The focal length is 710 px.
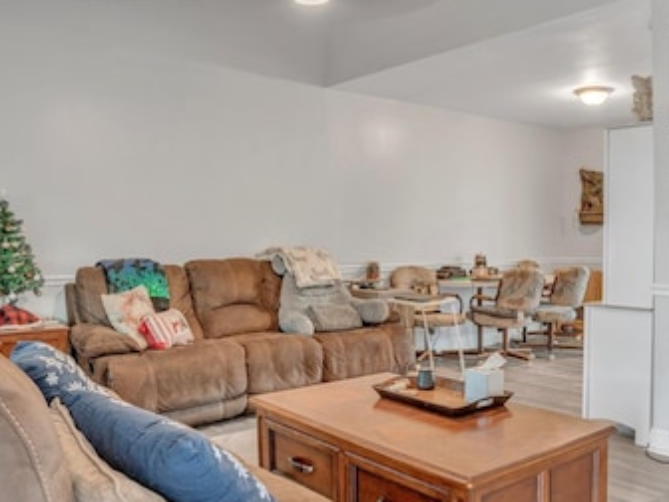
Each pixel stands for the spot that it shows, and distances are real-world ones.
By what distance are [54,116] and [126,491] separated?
4.17 m

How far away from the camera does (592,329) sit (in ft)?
13.0

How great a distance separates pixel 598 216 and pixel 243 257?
4532 millimetres

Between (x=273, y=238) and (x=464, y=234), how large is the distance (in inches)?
87.2

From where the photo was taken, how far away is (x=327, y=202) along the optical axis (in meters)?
6.15

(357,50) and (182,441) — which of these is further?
(357,50)

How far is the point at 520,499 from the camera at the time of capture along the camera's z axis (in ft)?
6.93

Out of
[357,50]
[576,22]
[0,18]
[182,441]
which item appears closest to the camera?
[182,441]

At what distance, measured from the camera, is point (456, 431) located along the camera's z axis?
236 centimetres

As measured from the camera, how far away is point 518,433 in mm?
2311

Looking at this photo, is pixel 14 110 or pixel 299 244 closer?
pixel 14 110

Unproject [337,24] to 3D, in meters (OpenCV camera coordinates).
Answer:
(0.03, -1.91, 5.94)

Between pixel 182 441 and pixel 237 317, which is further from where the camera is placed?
pixel 237 317

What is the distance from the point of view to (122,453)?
142 centimetres

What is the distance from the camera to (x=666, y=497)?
296 cm

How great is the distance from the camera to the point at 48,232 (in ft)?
16.2

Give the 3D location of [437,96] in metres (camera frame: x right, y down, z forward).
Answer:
(0.94, -1.40, 6.30)

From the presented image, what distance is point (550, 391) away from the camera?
197 inches

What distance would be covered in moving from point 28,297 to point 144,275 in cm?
73

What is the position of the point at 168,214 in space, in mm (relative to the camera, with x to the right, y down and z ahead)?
(-1211, -277, 5367)

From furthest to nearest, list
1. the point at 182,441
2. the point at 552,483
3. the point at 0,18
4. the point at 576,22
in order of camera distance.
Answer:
the point at 0,18, the point at 576,22, the point at 552,483, the point at 182,441

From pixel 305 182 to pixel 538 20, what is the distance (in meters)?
2.54

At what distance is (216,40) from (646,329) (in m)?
3.83
